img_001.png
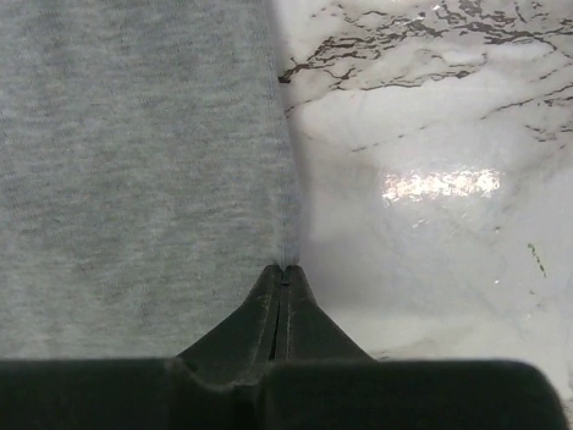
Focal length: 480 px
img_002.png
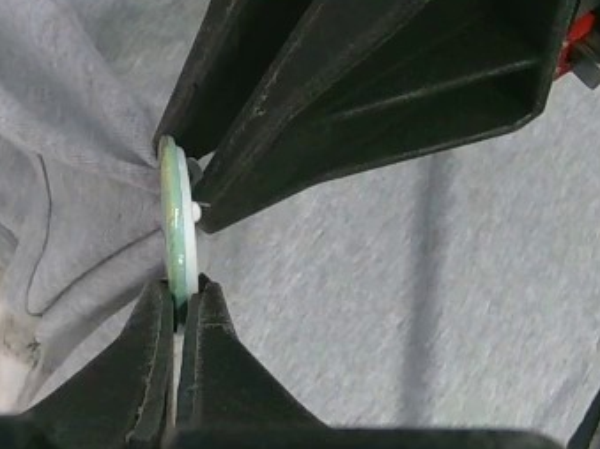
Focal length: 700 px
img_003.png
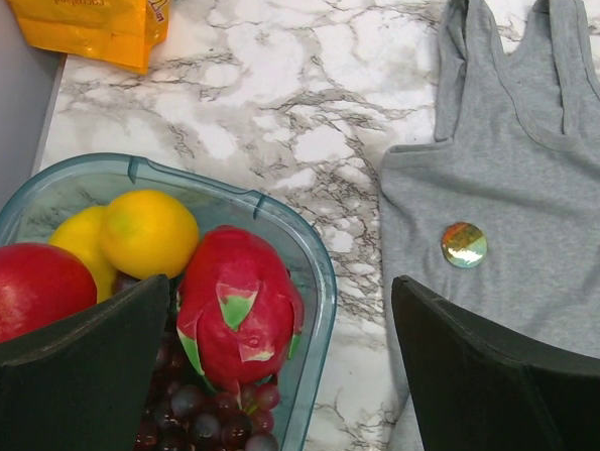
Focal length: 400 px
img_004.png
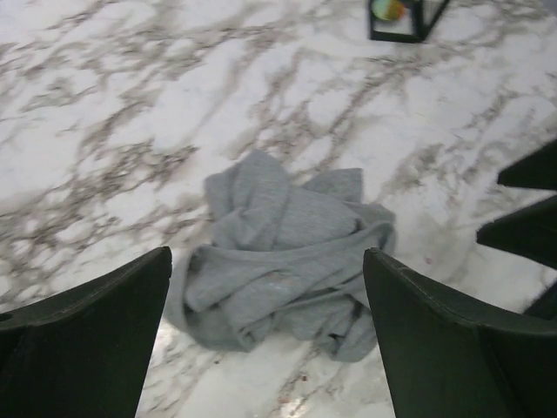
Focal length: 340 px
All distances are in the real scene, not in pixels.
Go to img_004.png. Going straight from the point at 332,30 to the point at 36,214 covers 17.4in.
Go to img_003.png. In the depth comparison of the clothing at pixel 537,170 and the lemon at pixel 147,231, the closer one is the lemon.
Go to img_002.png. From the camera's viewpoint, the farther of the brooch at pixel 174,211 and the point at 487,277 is the point at 487,277.
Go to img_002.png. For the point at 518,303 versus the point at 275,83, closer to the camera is the point at 275,83.
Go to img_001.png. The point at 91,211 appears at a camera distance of 5.8in.
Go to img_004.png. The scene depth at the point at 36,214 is 14.8in.
